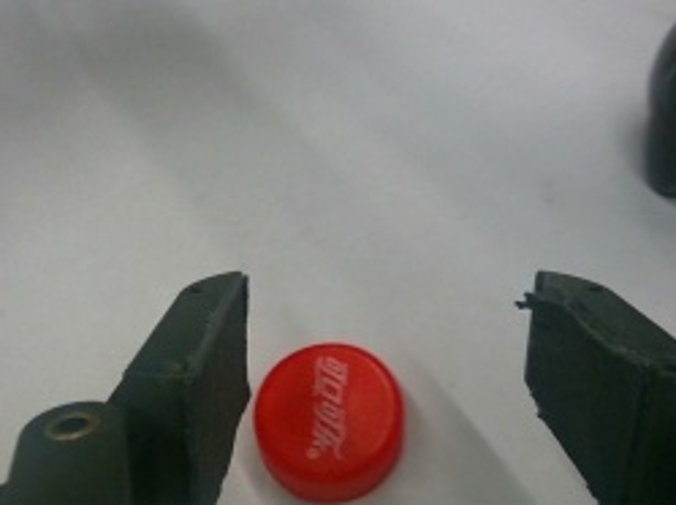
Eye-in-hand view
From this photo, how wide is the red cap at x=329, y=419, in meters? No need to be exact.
0.03 m

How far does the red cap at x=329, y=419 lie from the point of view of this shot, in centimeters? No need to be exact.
11 cm

